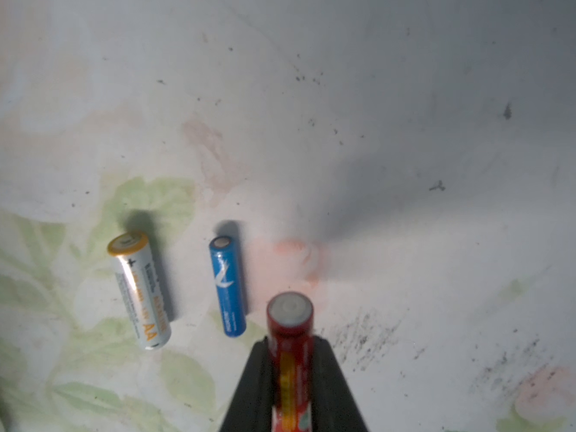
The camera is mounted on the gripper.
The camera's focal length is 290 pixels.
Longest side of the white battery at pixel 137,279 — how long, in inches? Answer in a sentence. The true length of the white battery at pixel 137,279, not its pixel size, is 2.0 in.
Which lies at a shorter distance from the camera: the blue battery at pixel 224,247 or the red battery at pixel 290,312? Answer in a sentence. Between the blue battery at pixel 224,247 and the red battery at pixel 290,312, the lens is nearest to the red battery.
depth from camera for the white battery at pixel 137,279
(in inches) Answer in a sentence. The range from the camera to the white battery at pixel 137,279 is 4.4 in.
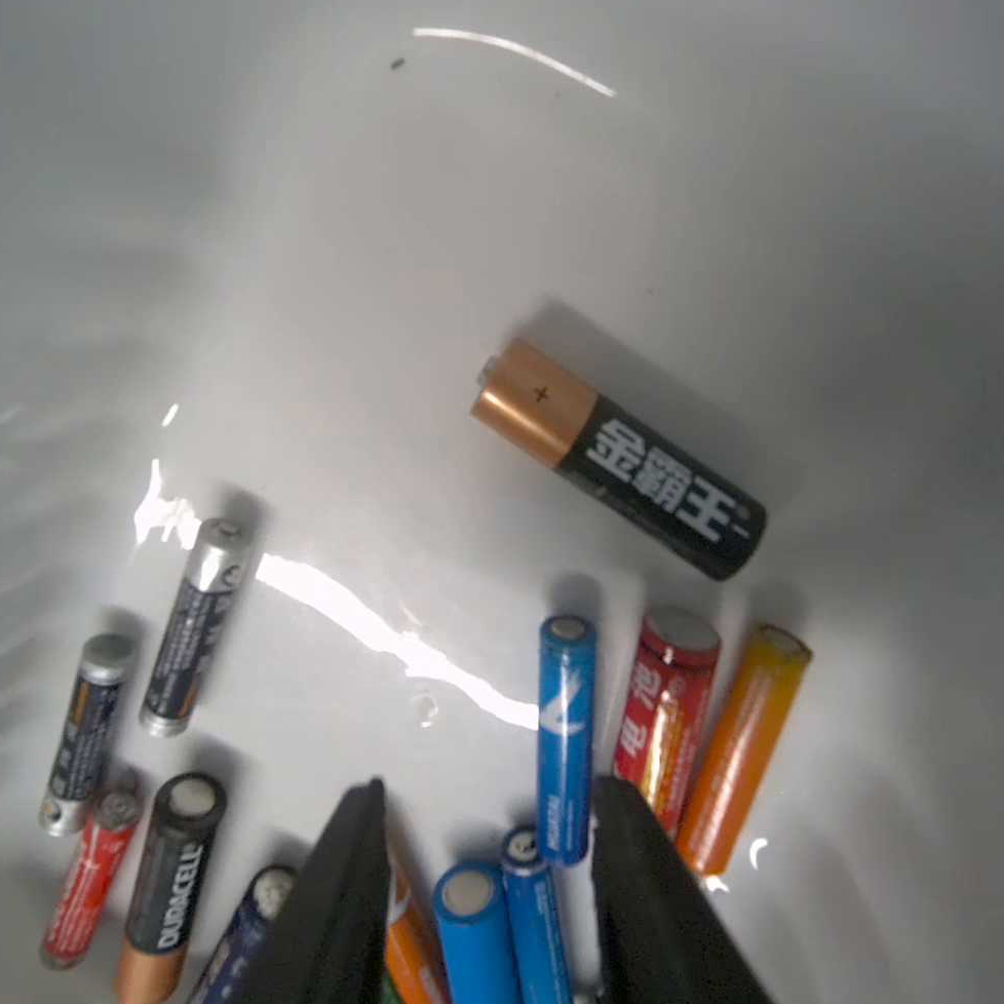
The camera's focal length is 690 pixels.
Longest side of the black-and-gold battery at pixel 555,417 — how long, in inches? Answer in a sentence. The true length of the black-and-gold battery at pixel 555,417, not its pixel size, is 2.0 in.
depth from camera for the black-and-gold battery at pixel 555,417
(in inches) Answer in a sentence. The range from the camera to the black-and-gold battery at pixel 555,417 is 4.2 in.
